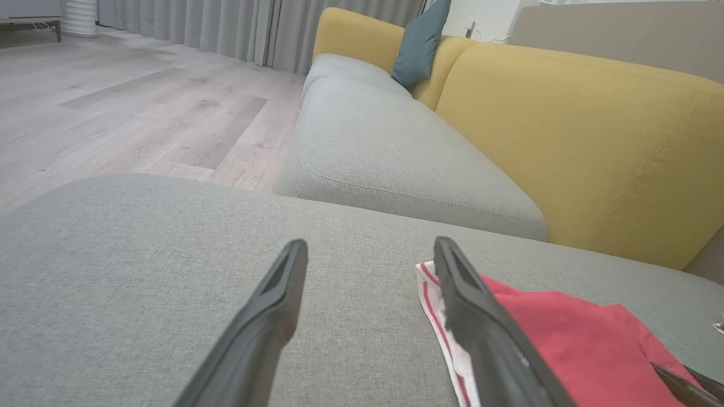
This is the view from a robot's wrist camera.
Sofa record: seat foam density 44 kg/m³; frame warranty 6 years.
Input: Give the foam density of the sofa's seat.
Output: 44 kg/m³
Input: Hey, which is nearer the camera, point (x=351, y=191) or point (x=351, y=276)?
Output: Point (x=351, y=276).
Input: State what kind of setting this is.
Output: It is an indoor room that looks like a living room.
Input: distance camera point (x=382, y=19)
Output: 3384 mm.
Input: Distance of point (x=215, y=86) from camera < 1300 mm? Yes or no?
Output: No.
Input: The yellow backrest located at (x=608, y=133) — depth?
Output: 637 mm.
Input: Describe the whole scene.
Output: Two dark gripper fingers reach over a grey upholstered seat, with a red and white cloth lying near the right finger. Behind it is more of the sofa, with a grey seat, yellow backrests and a blue-grey cushion. Pale wood-look flooring and grey curtains are in the background.
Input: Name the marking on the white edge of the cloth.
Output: A red stripe
